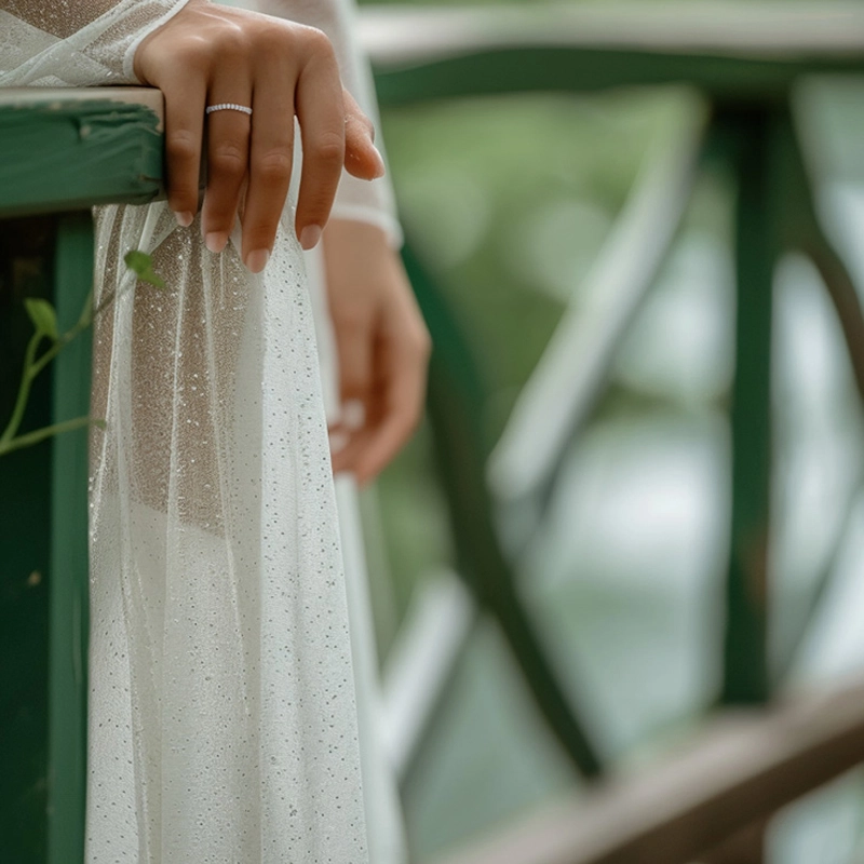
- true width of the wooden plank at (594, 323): 0.06 meters
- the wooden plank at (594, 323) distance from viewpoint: 1.74 meters
